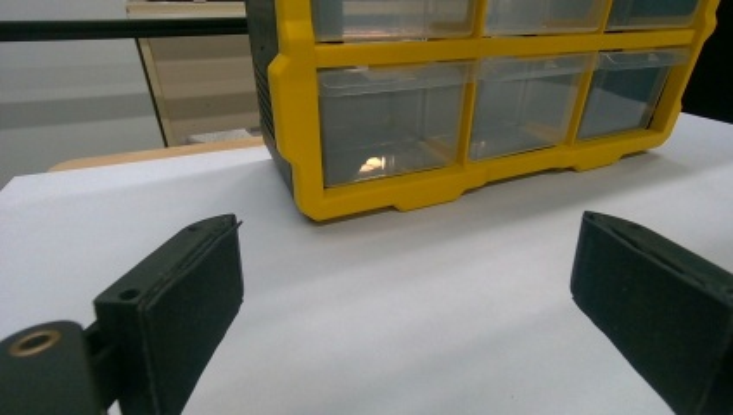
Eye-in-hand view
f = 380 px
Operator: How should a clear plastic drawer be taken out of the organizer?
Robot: Pull it gently straight out
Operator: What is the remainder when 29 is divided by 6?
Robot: 5
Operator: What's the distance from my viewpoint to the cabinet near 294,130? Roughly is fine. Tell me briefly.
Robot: 23 centimetres or so.
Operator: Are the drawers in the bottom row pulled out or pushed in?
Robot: Pushed in
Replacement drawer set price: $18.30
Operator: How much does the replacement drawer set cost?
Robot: The replacement drawer set costs $18.30.
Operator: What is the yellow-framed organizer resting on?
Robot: The yellow-framed organizer is resting on a white surface.
